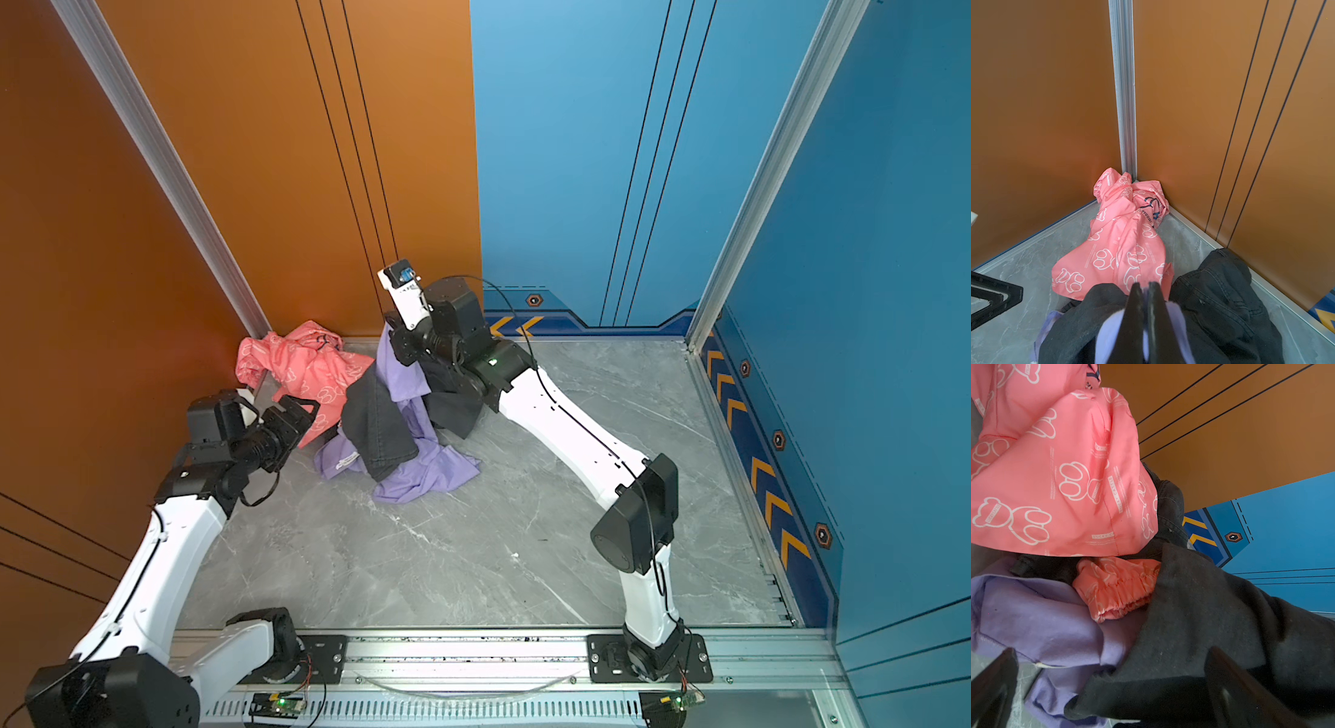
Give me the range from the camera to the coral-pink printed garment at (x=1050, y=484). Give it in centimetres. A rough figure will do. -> It's about 18 centimetres away.
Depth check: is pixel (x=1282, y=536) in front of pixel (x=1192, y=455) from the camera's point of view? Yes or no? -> No
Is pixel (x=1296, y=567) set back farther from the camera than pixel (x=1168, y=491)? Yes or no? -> Yes
